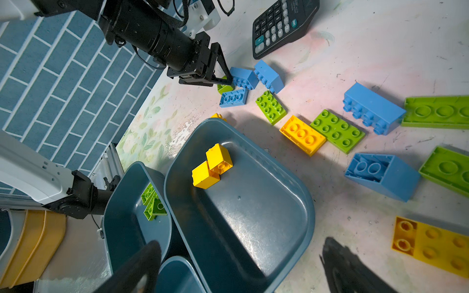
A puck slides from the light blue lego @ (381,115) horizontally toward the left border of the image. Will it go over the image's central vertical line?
yes
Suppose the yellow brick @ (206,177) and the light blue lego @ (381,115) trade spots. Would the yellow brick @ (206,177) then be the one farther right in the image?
yes
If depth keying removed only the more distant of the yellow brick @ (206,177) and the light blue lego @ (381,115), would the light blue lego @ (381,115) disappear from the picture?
no
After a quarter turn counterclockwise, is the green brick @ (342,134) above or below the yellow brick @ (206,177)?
above
